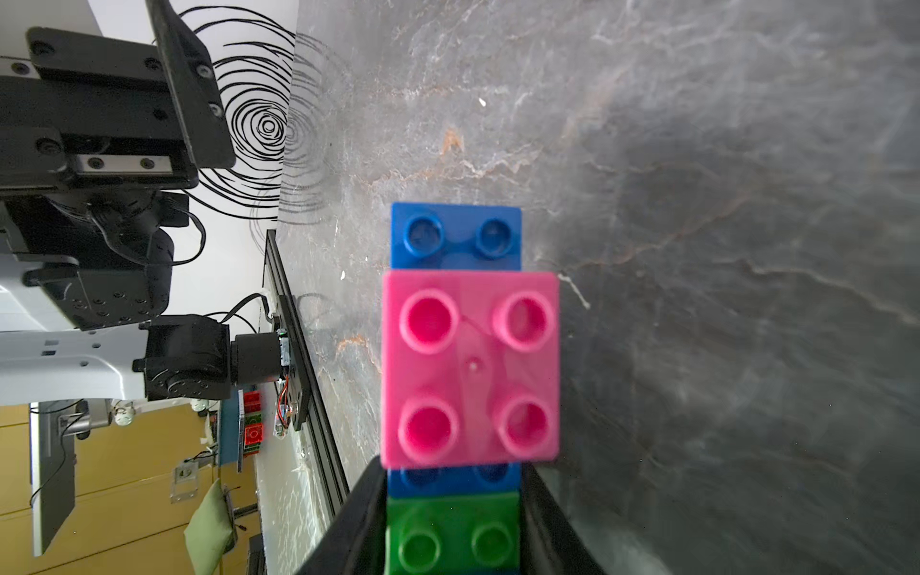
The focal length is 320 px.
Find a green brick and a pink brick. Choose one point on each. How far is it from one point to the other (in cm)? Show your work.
Green brick: pixel (445, 534), depth ≈ 7.5 cm
Pink brick: pixel (471, 326), depth ≈ 6.8 cm
Difference across the image ≈ 4.6 cm
Depth difference = 7.5 - 6.8 = 0.7 cm
Distance = sqrt(difference across the image^2 + depth difference^2) = sqrt(4.6^2 + 0.7^2) = 4.7 cm
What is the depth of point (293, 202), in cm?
48.2
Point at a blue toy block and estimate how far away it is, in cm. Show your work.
Location: (442, 236)
Edge pixels: (391, 236), (521, 238)
Size in pixels = sqrt((521 - 391)^2 + (238 - 236)^2) = 130 px
Actual size ≈ 3.2 cm
Depth = focal length * actual size / size in pixels = 320 * 3.2 / 130 = 7.9 cm
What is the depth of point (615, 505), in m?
0.097
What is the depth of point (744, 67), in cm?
7.4
